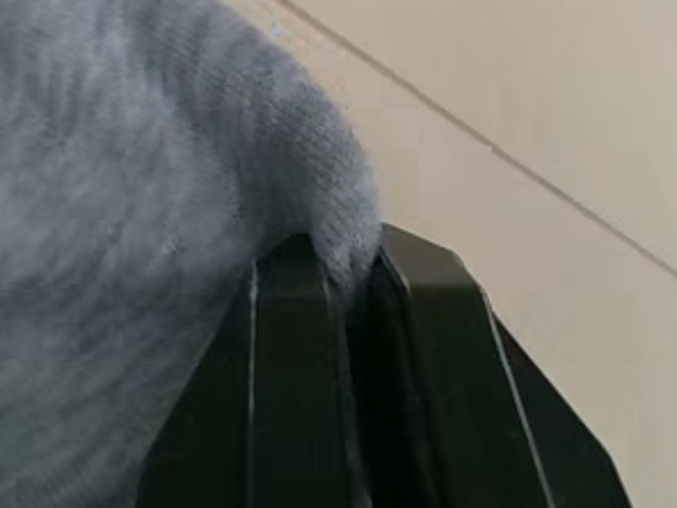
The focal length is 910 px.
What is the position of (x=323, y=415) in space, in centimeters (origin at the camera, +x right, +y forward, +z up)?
(-0.1, 6.5, -1.1)

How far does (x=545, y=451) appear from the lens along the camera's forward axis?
67 mm

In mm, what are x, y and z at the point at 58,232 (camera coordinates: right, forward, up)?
(-28, 89, 2)

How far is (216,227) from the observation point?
0.091 m

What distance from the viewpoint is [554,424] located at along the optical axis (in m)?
0.070

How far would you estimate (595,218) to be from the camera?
6.78 inches

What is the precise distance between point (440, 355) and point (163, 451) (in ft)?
0.072

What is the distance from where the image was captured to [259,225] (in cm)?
9.0

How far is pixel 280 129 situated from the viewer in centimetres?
9.0

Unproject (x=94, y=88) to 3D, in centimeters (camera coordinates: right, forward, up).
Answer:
(-2.5, 9.2, 1.7)

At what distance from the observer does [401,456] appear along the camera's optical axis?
67 millimetres

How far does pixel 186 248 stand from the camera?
90mm

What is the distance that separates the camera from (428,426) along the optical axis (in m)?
0.064

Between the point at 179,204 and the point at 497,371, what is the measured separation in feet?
0.123

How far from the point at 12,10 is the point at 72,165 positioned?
0.70 inches
